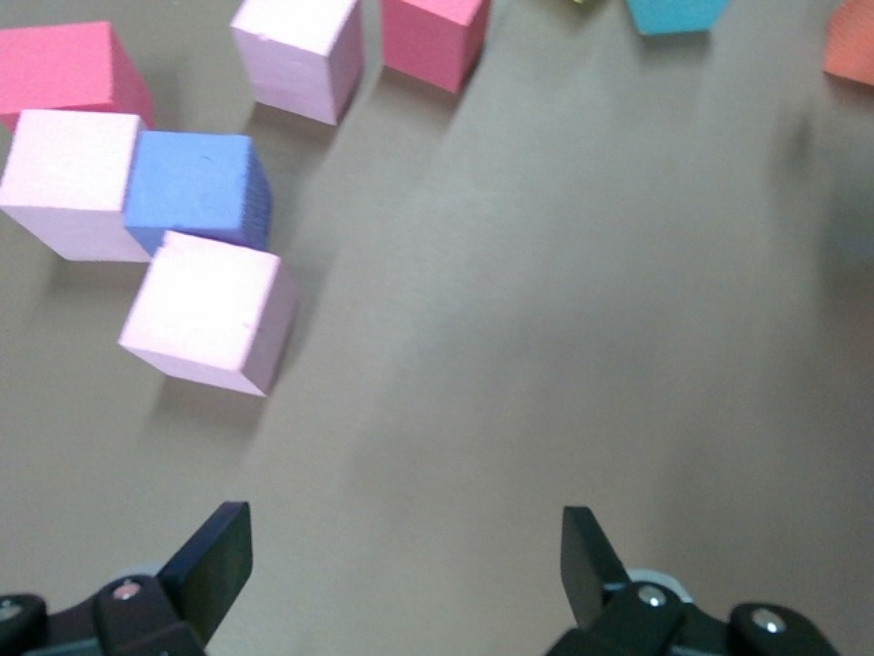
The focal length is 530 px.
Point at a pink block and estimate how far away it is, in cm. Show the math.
Pixel: (210, 315)
Endpoints: (139, 294), (288, 332)
Apparent size = √((288 - 139)² + (332 - 294)²) = 154 px
Real size ≈ 7.9 cm
Depth = focal length × real size / apparent size = 530 × 7.9 / 154 = 27.2 cm
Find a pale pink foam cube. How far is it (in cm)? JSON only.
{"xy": [302, 47], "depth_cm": 30.9}
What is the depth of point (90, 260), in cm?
32.7
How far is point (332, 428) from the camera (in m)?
0.306
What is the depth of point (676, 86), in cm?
40.2
